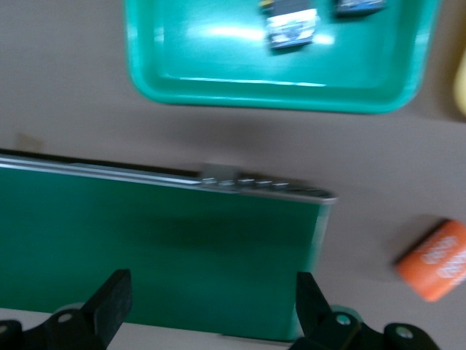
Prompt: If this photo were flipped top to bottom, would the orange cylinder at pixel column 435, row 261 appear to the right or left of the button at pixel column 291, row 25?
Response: right

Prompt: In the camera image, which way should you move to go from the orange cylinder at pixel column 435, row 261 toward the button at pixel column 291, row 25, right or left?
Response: left

